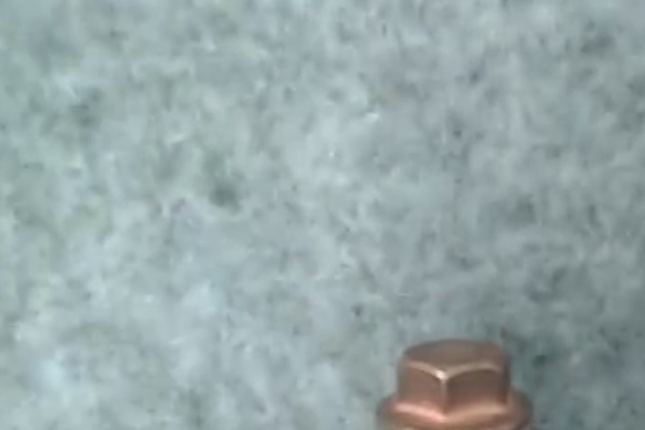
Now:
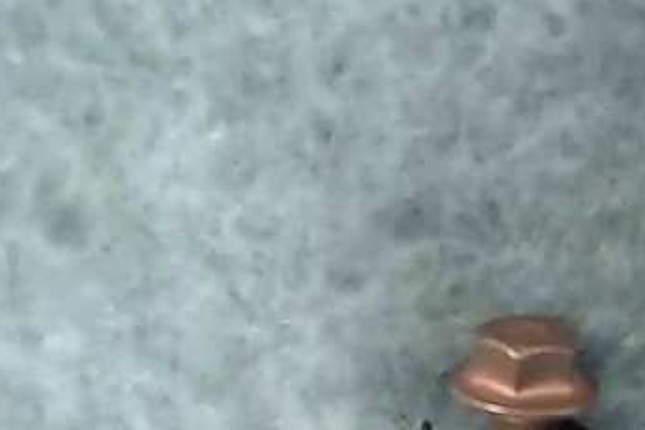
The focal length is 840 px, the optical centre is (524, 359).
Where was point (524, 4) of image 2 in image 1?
[629, 42]
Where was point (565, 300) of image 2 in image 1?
out of view
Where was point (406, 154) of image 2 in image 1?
[519, 157]
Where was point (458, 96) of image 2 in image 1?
[569, 112]
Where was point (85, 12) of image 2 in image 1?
[255, 18]
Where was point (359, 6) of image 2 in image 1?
[491, 33]
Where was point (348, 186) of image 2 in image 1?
[466, 181]
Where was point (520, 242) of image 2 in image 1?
[613, 240]
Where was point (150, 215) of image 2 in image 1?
[286, 194]
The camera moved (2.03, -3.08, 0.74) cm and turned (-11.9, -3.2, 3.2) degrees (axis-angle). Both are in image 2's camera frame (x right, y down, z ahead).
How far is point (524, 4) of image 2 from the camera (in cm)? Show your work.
In image 1: (629, 42)
Lens distortion: small
Corrected for the turn = (629, 42) rotated by (11.9, 3.2, -3.2) degrees = (666, -189)
Disparity in y = -189 - 4 = -193 px
Pixels from centre = -189 - 359 = -548 px
Depth = (focal length · move down - pixels from centre · move ahead) / disparity = (840 · (-3.08) - (-548) · 0.74) / (-193) = (-2587.2 - (-405.52)) / (-193) = -2181.68 / (-193) = 11.3 cm
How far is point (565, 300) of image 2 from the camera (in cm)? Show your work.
In image 1: out of view, so can't triangulate
Depth ≈ 12.2 cm
